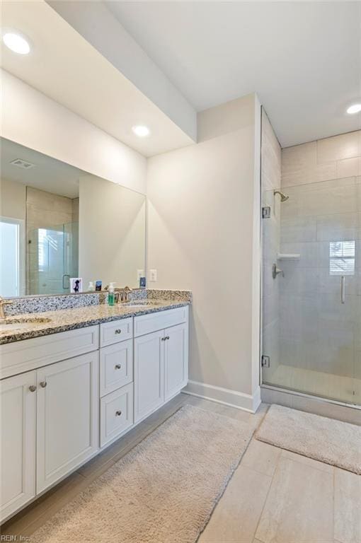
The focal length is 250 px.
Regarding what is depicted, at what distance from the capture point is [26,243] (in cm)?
174

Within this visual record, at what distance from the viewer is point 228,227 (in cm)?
226

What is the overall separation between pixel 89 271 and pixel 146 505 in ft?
5.34

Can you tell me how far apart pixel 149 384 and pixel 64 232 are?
53.6 inches

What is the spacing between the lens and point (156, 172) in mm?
2709

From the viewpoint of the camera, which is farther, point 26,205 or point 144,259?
point 144,259

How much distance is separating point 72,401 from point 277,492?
1.21 m

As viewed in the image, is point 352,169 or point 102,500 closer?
point 102,500

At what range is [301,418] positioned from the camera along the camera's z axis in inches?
80.2

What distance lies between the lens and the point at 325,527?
1165 millimetres

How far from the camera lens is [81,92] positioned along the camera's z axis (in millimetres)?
1746

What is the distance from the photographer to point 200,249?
7.89 feet

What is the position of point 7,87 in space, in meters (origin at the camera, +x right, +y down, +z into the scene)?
(-1.08, -1.15, 1.56)

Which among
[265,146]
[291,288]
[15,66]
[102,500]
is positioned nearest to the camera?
[102,500]

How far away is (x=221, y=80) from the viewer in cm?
205

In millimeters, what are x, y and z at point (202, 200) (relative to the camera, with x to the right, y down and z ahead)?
(206, -679, 2395)

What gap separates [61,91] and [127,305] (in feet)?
5.49

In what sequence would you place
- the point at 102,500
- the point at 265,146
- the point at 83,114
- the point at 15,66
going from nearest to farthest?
1. the point at 102,500
2. the point at 15,66
3. the point at 83,114
4. the point at 265,146

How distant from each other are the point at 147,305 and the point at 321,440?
161cm

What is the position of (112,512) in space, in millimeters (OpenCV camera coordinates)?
(-334, 1178, 1227)

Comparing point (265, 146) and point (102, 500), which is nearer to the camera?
point (102, 500)

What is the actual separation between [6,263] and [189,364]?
1760 millimetres

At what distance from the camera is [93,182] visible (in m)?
2.18
